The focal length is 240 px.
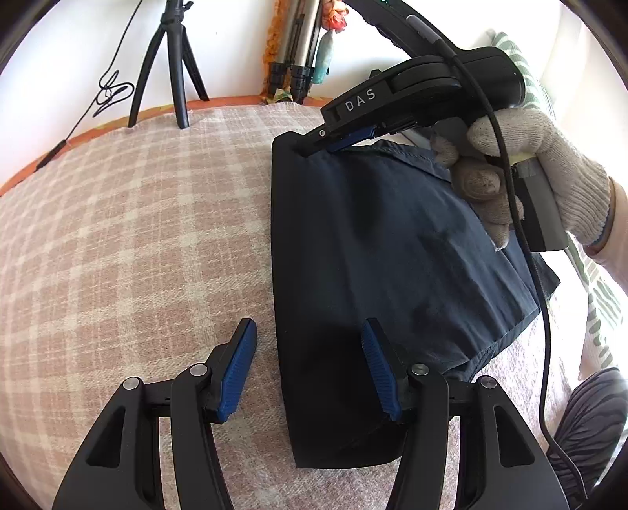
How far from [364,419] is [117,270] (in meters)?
0.174

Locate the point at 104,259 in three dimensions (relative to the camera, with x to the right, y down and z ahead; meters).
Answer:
(-0.145, 0.000, 0.125)

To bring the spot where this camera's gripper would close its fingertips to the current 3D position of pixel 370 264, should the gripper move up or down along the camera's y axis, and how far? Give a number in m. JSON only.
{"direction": "up", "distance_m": 0.031}

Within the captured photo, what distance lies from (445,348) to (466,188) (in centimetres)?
10.0

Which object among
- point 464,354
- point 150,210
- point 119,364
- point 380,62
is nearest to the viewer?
point 119,364

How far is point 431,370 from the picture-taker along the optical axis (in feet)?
0.235

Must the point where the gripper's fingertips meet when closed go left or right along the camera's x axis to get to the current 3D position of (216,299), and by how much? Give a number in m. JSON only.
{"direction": "left", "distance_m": 0.054}

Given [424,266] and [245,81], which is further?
[245,81]

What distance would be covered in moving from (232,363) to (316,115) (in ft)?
1.176

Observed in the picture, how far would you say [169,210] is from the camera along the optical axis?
0.161 metres

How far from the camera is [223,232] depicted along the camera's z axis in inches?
6.26

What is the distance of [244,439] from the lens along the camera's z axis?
89 millimetres

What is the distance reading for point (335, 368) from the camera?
0.382ft

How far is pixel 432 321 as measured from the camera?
0.142 m

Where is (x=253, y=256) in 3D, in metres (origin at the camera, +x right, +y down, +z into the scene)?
(-0.037, -0.002, 0.153)

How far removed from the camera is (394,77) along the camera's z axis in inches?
3.60

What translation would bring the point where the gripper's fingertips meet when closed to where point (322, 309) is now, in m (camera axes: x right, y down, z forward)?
(0.007, -0.007, 0.003)

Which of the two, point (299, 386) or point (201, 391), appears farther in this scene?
point (299, 386)

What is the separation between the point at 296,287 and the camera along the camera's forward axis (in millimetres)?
139

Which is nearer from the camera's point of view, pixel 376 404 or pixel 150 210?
pixel 376 404

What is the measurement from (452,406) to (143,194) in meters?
0.242

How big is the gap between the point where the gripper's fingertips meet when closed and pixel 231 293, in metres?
0.048

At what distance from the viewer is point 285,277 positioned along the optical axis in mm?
141

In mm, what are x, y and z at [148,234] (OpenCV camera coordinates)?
(-116, -19, 145)

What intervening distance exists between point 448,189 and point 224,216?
0.777 feet

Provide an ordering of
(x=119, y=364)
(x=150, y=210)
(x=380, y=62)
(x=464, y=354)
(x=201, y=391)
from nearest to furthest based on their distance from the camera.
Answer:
(x=201, y=391), (x=119, y=364), (x=464, y=354), (x=150, y=210), (x=380, y=62)

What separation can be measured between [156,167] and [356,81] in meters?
0.432
